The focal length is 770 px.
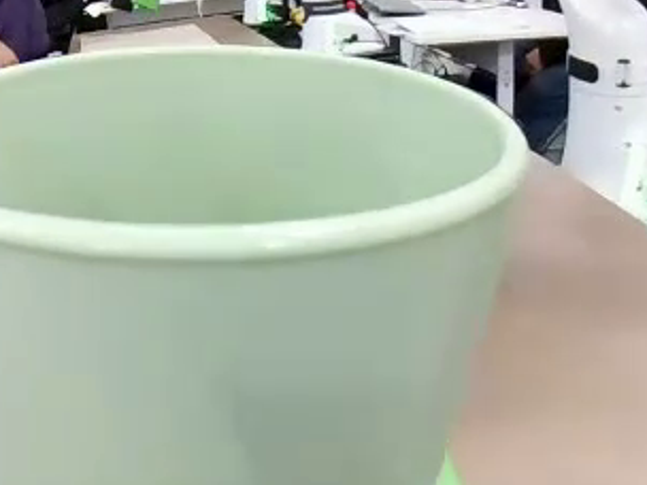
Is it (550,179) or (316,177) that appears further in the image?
(550,179)

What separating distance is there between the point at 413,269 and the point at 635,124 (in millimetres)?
889

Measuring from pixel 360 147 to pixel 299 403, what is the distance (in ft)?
0.203

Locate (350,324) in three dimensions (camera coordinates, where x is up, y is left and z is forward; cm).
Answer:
(-0.8, -0.3, 7.1)

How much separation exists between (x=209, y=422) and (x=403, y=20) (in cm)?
215.5

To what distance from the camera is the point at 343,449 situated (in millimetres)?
80

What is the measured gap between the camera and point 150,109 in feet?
0.419

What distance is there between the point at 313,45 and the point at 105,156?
73.98 inches

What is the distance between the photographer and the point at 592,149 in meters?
0.900

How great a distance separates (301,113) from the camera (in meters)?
0.130

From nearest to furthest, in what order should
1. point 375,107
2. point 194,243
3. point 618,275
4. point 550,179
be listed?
point 194,243
point 375,107
point 618,275
point 550,179

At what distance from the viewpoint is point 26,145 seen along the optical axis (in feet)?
0.379

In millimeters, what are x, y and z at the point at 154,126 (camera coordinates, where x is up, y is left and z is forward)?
(20, 29, 129)

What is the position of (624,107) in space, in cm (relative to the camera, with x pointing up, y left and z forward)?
(15.8, -36.1, 86.0)

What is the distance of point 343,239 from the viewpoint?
0.218ft

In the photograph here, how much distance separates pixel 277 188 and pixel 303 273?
0.070m

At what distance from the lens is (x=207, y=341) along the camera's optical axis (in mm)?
68

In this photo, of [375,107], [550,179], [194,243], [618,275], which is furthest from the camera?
[550,179]

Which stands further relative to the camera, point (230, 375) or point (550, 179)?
point (550, 179)

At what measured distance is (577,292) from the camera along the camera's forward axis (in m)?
0.482

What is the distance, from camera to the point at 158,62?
4.93 inches

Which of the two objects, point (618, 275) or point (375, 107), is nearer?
point (375, 107)
